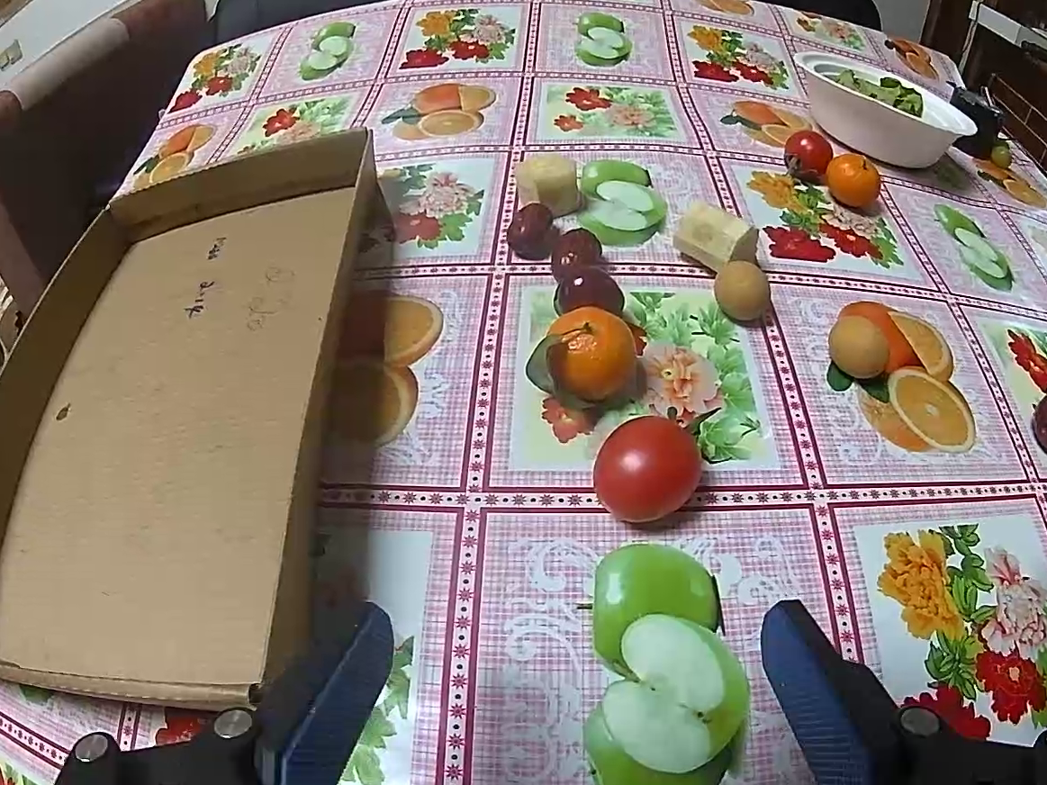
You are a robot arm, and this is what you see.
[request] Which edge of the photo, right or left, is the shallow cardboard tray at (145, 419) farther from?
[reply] right
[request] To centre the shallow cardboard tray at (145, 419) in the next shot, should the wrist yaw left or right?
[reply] left
